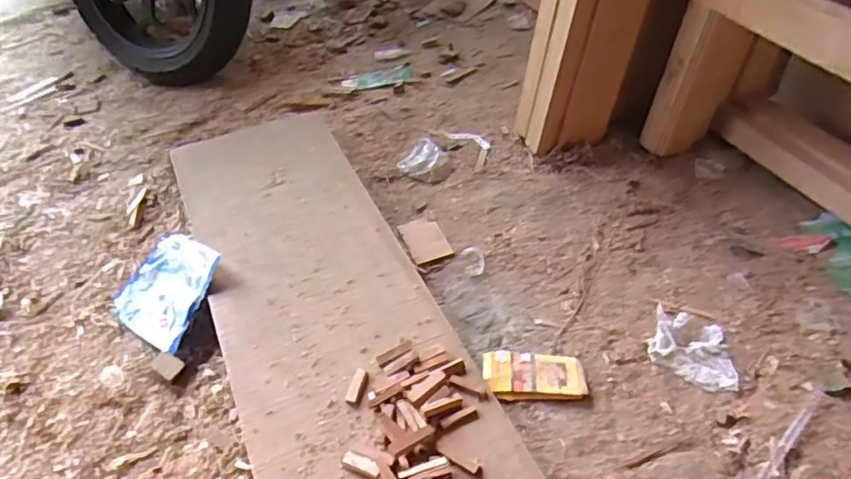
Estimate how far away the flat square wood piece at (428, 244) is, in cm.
94.1
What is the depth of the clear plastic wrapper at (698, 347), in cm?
74.7
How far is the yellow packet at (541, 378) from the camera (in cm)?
73.3
